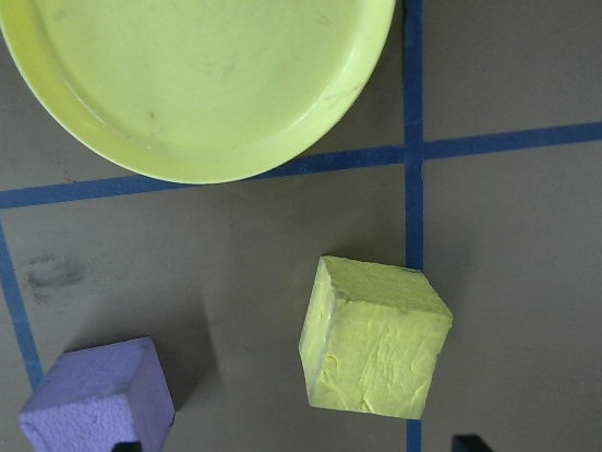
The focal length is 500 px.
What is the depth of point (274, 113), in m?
0.26
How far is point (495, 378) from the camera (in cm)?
32.2
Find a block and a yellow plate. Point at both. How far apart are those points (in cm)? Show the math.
Block: at (377, 322), depth ≈ 24.1 cm
Yellow plate: at (195, 92), depth ≈ 26.1 cm
Difference across the image ≈ 14.7 cm
Depth difference = 26.1 - 24.1 = 2.0 cm
Straight-line distance = √(difference across the image² + depth difference²) = √(14.7² + 2.0²) = 14.8 cm
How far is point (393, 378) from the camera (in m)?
0.25
